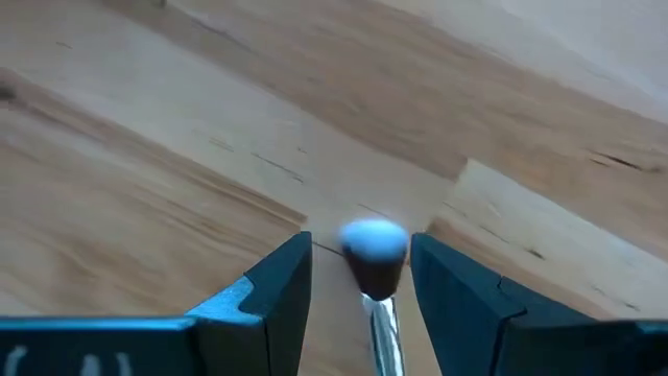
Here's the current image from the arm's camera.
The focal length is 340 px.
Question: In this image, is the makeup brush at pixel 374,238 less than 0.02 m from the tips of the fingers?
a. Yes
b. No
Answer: a. Yes

